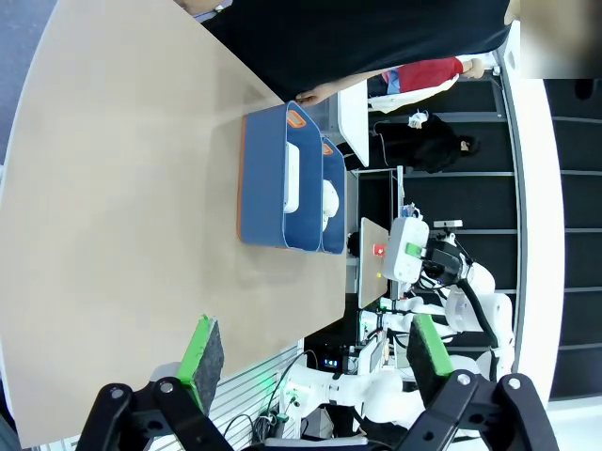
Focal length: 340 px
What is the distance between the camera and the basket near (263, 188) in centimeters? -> Around 58.2cm.
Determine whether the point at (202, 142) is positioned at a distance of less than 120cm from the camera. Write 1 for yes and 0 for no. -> 1
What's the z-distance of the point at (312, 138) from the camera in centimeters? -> Around 75.6cm.
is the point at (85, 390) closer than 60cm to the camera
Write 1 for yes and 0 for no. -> 1
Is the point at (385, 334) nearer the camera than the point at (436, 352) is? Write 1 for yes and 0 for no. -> 0
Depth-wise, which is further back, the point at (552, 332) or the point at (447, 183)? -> The point at (447, 183).
